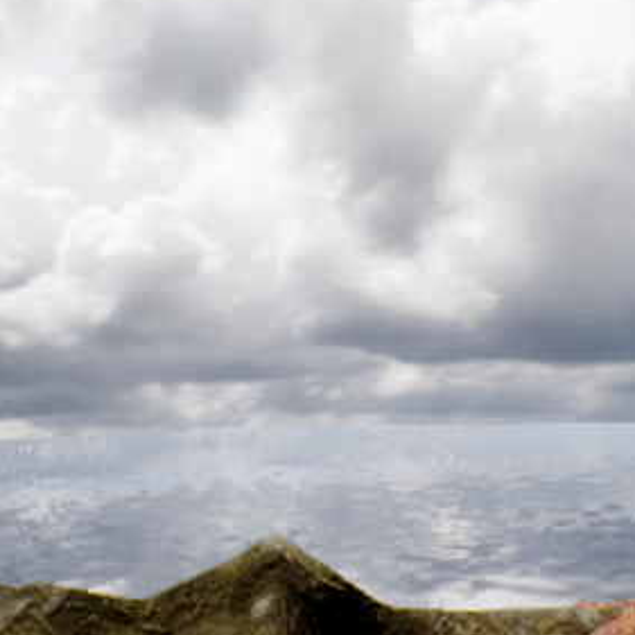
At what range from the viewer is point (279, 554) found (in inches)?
1189

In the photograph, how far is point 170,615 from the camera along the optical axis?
29053 mm

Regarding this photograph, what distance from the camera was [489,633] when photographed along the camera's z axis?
100ft

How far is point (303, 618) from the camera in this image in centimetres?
2797
